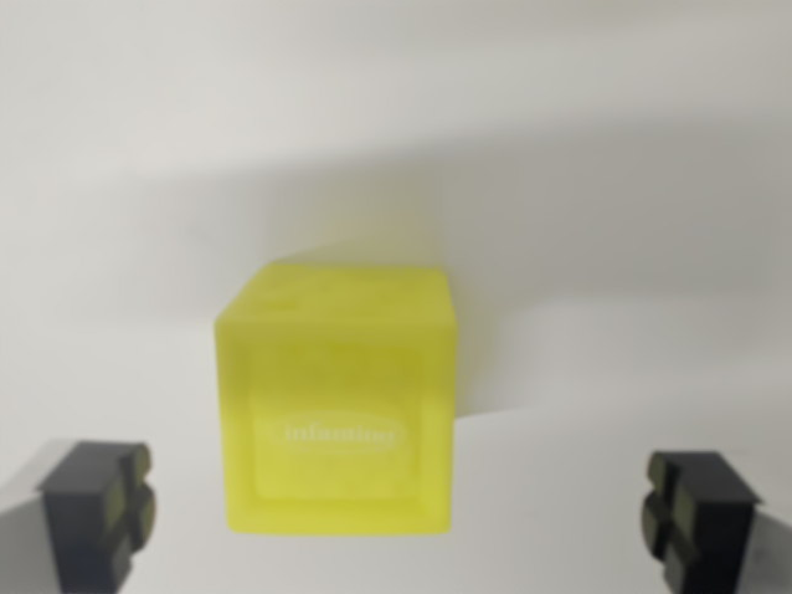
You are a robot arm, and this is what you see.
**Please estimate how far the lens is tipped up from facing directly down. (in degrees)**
about 16°

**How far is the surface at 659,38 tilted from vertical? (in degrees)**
about 90°

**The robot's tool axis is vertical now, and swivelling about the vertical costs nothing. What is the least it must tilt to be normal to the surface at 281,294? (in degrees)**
about 86°

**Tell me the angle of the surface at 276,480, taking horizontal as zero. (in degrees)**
about 9°

